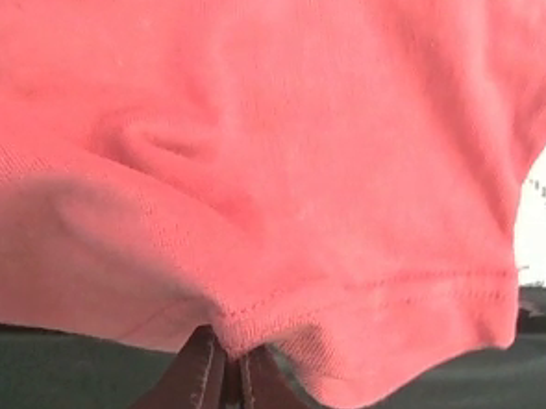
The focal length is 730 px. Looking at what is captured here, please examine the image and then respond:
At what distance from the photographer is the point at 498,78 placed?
181mm

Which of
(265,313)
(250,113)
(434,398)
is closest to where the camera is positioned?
(265,313)

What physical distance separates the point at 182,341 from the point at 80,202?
39mm

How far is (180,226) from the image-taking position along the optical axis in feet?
0.487

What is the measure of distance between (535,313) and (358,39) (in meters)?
0.111

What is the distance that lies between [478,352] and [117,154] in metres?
0.133

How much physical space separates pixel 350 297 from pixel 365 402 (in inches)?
1.21

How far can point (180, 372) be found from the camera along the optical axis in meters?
0.113

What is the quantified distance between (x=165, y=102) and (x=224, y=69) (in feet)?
0.051

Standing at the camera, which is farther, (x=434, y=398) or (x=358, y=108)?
(x=434, y=398)

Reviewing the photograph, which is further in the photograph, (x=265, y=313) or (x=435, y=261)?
(x=435, y=261)

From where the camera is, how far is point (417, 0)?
0.559 feet

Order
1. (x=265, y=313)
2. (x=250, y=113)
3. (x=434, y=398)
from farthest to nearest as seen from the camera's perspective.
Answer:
(x=434, y=398) → (x=250, y=113) → (x=265, y=313)

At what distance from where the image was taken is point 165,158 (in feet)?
0.537

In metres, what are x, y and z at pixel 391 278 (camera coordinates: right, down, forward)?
(0.029, 0.019, 0.181)

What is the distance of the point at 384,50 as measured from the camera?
175 mm

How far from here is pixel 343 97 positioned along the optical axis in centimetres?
17.6

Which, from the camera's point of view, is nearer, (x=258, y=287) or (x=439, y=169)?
(x=258, y=287)

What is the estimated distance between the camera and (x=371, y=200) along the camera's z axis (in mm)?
182

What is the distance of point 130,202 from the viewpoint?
14.7 centimetres

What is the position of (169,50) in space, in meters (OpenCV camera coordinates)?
(-0.023, -0.034, 0.165)

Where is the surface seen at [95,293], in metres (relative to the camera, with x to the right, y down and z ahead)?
(-0.040, 0.020, 0.161)

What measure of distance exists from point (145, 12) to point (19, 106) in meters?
0.035
